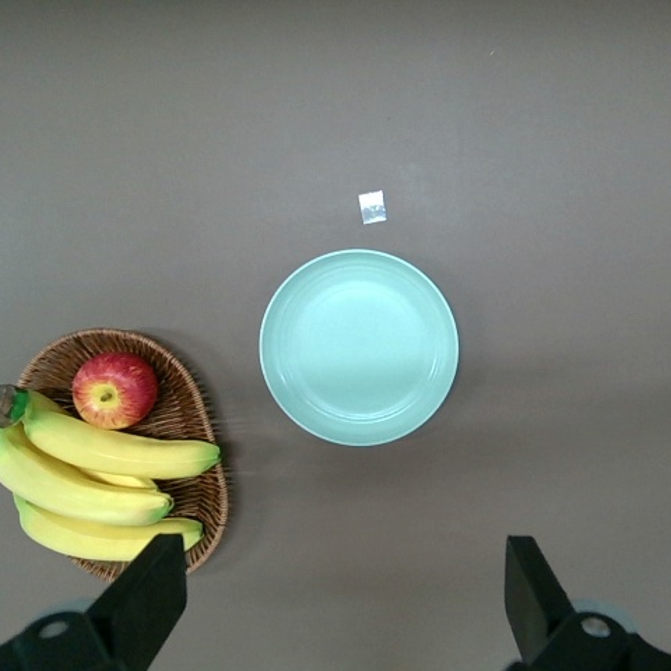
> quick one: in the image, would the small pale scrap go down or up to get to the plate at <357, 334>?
Down.
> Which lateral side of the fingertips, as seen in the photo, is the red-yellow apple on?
Left.
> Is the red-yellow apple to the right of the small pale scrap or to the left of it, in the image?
Left.
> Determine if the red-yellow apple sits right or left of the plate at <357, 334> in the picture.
Left.
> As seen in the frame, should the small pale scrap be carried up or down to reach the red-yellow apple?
Down.
